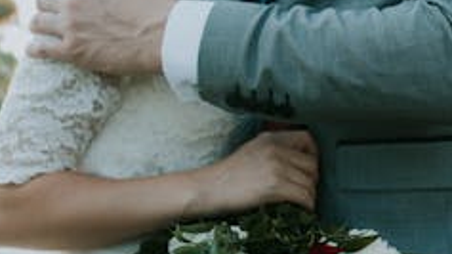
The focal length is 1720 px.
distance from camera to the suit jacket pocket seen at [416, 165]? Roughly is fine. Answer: ~1.7 metres
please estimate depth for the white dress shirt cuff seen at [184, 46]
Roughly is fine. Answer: ~1.6 metres
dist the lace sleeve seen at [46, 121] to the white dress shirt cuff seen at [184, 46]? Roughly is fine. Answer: ~0.2 metres
